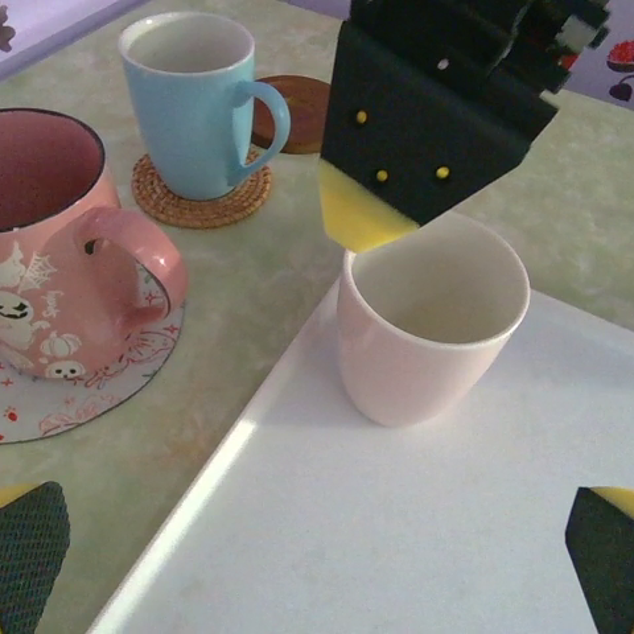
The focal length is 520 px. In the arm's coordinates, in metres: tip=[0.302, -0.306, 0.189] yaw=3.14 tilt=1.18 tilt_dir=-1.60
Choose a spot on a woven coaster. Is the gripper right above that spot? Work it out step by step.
Woven coaster: pixel (204, 205)
Where the gripper would land: (293, 623)
Error right in the image: about -0.076 m
Error up in the image: about 0.269 m
Image right, in the arm's axes = (cos(yaw), sin(yaw)) = (cos(3.14), sin(3.14)) = (-1.000, 0.002)
Image up, in the arm's axes = (-sin(yaw), cos(yaw)) = (-0.002, -1.000)
Move = error right * image right + error up * image up = -0.076 * (-1.000, 0.002) + 0.269 * (-0.002, -1.000) = (0.075, -0.269) m
Target = tip + move = (0.302, -0.306) + (0.075, -0.269) = (0.377, -0.575) m
Length of the move = sqrt(0.075^2 + (-0.269)^2) = 0.279 m
Lined up (within 0.02 m)? 0.279 >= 0.02, so no
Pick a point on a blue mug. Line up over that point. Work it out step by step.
Blue mug: pixel (193, 112)
Where the gripper would land: (293, 623)
Error right in the image: about -0.072 m
Error up in the image: about 0.258 m
Image right, in the arm's axes = (cos(yaw), sin(yaw)) = (cos(3.14), sin(3.14)) = (-1.000, 0.002)
Image up, in the arm's axes = (-sin(yaw), cos(yaw)) = (-0.002, -1.000)
Move = error right * image right + error up * image up = -0.072 * (-1.000, 0.002) + 0.258 * (-0.002, -1.000) = (0.071, -0.258) m
Target = tip + move = (0.302, -0.306) + (0.071, -0.258) = (0.373, -0.564) m
Length of the move = sqrt(0.071^2 + (-0.258)^2) = 0.268 m
Lined up before the move (within 0.02 m)? 0.268 >= 0.02, so no
